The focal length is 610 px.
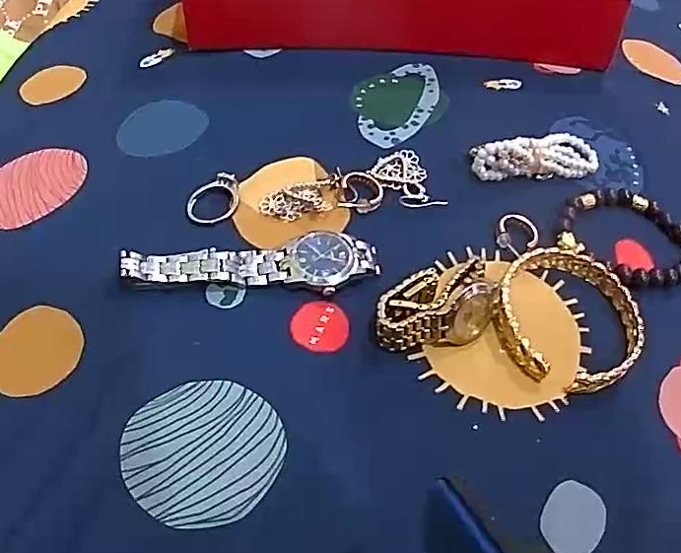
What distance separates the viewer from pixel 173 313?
19.4 centimetres

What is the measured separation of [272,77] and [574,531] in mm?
230

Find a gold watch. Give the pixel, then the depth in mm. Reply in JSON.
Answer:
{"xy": [442, 311], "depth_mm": 191}

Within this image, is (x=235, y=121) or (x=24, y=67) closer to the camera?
(x=235, y=121)

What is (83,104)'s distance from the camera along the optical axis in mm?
261

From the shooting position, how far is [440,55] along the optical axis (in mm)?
304

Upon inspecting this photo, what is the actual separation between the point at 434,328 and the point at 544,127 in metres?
0.139

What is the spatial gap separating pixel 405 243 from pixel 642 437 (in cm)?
11.1

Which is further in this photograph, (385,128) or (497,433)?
(385,128)

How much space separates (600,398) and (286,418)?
0.108m

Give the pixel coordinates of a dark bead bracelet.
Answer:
[635, 237]

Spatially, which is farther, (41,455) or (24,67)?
(24,67)

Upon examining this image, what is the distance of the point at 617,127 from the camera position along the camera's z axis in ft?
0.940

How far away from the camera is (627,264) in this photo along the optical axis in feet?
0.761

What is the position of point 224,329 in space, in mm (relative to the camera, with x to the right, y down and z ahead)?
(-37, 17, 193)

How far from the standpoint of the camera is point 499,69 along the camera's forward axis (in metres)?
0.301

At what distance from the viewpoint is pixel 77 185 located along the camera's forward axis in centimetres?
22.6

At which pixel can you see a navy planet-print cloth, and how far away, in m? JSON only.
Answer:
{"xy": [206, 449], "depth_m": 0.167}

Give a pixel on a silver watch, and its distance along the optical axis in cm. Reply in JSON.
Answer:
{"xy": [250, 263], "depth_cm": 20.8}

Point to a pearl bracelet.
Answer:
[536,158]

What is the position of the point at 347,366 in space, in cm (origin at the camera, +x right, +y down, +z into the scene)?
(0.3, 2.8, 19.0)

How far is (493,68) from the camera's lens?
301mm
